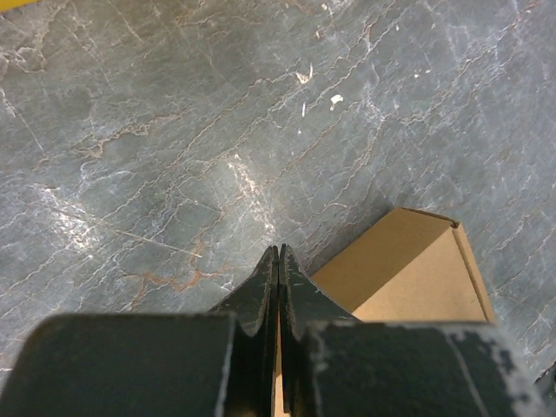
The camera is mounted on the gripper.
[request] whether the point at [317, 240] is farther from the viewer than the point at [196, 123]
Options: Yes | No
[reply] Yes
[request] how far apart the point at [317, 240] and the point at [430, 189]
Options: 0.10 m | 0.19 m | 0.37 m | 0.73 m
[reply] 0.10 m
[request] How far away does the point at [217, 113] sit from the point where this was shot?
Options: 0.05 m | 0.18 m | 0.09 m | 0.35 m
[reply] 0.18 m
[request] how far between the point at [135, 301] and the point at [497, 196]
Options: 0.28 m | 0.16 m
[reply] 0.28 m
